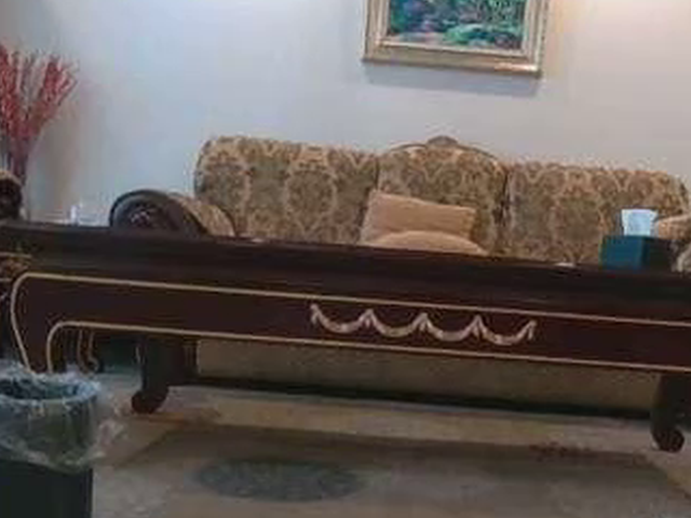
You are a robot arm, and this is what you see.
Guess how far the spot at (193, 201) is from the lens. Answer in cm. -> It's 321.8 cm away.
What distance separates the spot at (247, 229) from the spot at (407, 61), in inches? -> It's about 42.9 in.
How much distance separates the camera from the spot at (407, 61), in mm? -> Somewhere near 3851 mm.
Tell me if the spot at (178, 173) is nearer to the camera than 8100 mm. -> yes
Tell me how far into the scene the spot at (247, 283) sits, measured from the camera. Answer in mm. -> Maybe 1725 mm.
